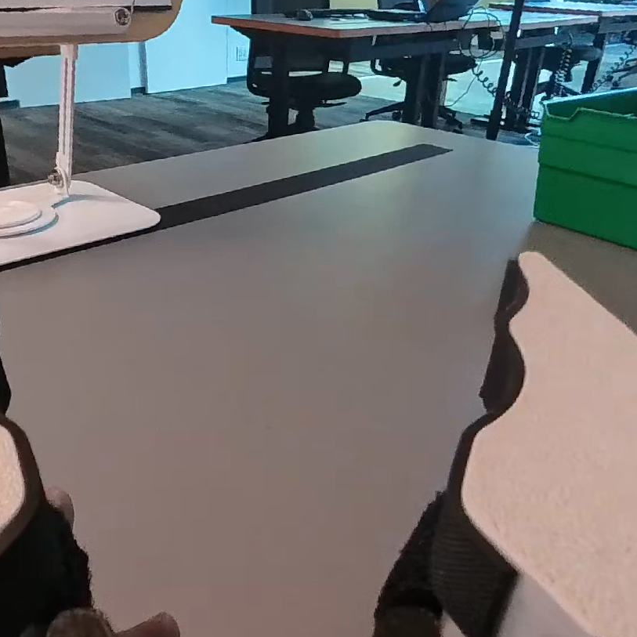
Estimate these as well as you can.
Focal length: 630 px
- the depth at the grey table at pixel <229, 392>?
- 31.8 centimeters
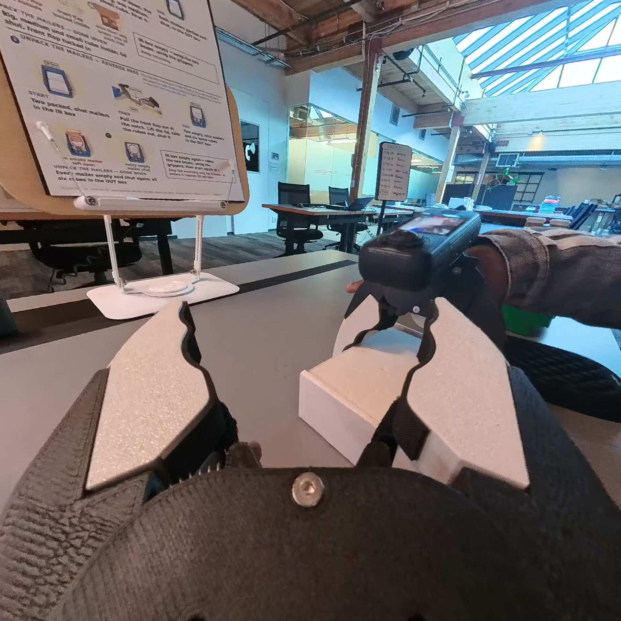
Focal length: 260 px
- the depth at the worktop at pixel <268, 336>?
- 37.5 centimeters
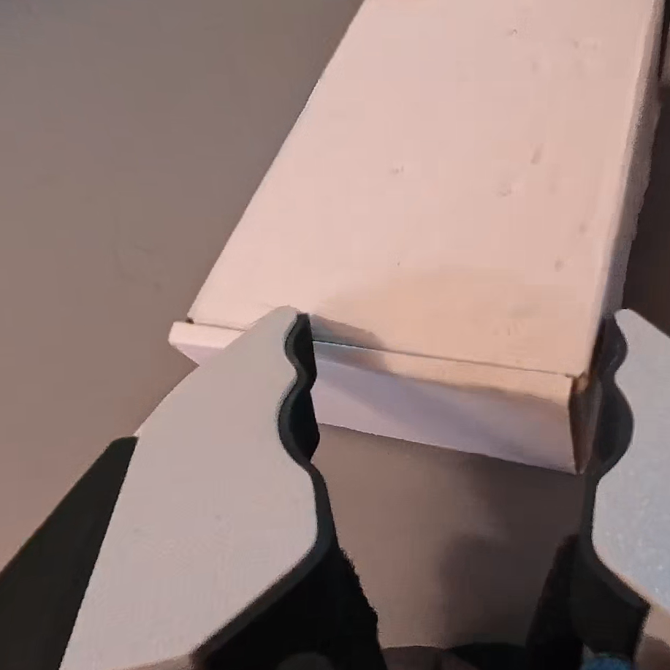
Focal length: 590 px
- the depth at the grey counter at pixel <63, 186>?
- 28.5 centimeters
